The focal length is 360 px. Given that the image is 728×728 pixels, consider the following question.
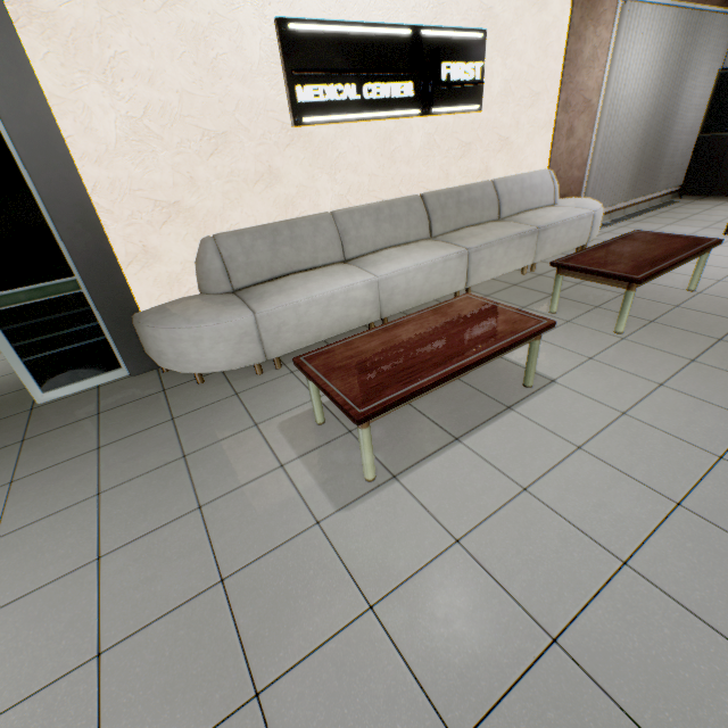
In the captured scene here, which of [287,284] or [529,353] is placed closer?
[529,353]

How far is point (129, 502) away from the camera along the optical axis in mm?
2146

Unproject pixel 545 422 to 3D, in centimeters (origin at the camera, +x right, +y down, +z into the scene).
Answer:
(119, 38, 238)

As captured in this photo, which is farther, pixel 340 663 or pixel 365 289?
pixel 365 289

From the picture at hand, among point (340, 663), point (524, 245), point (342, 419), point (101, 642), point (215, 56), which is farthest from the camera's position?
point (524, 245)

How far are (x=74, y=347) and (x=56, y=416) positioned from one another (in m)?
0.61

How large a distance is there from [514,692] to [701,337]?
10.7ft

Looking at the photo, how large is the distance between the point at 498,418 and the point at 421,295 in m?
1.78

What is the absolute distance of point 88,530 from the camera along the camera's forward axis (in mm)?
2004

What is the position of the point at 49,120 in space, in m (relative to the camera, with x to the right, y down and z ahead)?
(-2.17, -1.68, 2.51)

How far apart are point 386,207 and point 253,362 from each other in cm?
229

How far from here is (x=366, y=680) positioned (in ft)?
4.35

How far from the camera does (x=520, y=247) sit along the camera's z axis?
14.5 ft

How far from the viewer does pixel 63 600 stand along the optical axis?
169 centimetres

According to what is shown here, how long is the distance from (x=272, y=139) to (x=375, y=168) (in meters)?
1.18

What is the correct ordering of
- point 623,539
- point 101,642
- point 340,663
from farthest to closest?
point 623,539, point 101,642, point 340,663

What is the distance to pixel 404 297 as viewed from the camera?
3.72 m

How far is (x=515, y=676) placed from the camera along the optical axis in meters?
1.30

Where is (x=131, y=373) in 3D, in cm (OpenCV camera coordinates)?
(-219, 9, 342)

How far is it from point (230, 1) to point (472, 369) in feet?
11.0

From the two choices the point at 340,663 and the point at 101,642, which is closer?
the point at 340,663

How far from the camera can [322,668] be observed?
1.37 meters

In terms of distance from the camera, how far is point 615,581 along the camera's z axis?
5.01ft
